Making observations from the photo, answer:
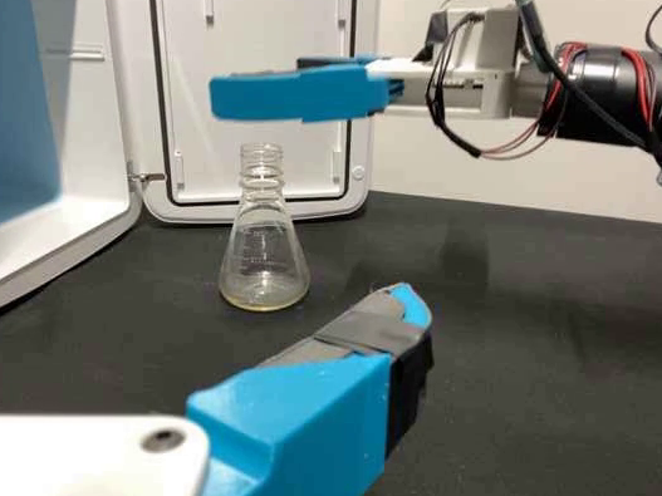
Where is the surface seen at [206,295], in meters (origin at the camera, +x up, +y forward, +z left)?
(-0.042, 0.492, 0.109)

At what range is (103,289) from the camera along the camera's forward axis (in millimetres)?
497

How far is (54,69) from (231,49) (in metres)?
0.18

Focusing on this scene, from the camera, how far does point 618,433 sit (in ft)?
1.16

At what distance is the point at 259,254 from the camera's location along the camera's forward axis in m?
0.45

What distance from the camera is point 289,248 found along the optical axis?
46.1 centimetres

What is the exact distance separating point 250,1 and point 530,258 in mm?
392

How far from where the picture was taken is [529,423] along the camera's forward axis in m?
0.36

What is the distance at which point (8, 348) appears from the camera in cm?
40.8

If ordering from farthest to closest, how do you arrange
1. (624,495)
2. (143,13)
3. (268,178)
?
(143,13)
(268,178)
(624,495)

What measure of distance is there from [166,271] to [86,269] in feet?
0.25

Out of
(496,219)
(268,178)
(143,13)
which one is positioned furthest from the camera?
(496,219)

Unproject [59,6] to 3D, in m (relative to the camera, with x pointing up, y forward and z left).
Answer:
(0.236, 0.552, 0.266)

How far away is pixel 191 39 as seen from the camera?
22.72 inches

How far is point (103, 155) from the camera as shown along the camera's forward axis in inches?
23.74

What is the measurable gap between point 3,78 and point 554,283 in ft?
1.93

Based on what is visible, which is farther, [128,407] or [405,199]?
[405,199]

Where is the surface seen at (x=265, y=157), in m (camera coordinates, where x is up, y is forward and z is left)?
(0.072, 0.443, 0.052)

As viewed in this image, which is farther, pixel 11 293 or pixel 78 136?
pixel 78 136

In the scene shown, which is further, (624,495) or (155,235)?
(155,235)

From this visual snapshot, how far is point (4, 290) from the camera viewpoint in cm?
44.9

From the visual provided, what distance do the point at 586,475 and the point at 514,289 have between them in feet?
0.74

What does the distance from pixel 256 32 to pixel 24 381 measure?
1.307 ft
